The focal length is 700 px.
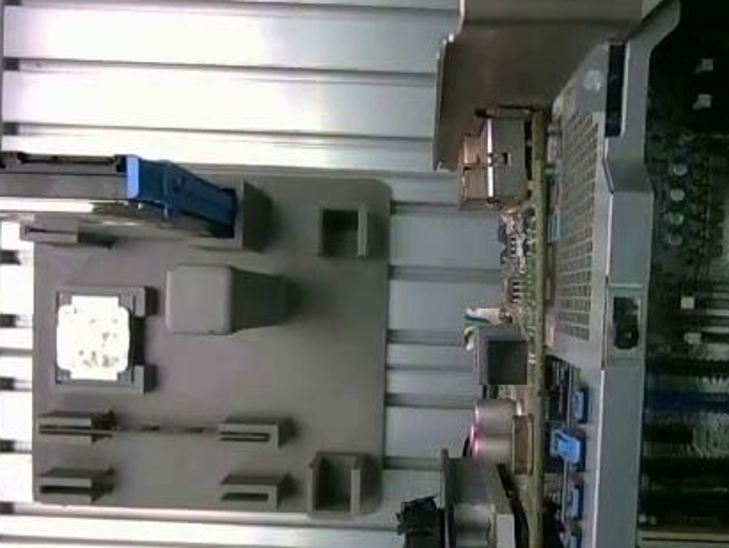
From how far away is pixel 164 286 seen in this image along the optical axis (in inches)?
17.55

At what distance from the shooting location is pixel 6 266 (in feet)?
1.526

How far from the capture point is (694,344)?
392 millimetres

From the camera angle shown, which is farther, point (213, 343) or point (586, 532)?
point (213, 343)

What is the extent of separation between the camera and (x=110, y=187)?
0.969 feet

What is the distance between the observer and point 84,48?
1.521 ft

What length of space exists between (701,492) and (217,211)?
0.323 m

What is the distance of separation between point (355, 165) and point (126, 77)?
0.153 metres

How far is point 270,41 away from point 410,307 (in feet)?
0.608

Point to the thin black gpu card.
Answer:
(518, 332)

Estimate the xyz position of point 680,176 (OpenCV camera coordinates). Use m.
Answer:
(0.186, -0.058, 0.398)

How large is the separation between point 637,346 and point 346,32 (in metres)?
0.280

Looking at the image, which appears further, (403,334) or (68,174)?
(403,334)

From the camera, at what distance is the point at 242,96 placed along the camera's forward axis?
1.478ft

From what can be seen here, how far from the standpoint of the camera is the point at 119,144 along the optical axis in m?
0.459

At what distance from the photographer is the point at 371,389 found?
43.1 centimetres

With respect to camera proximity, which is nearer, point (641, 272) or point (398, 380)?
point (641, 272)

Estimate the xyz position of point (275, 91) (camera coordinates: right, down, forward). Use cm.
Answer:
(-5.3, -11.2, 44.8)
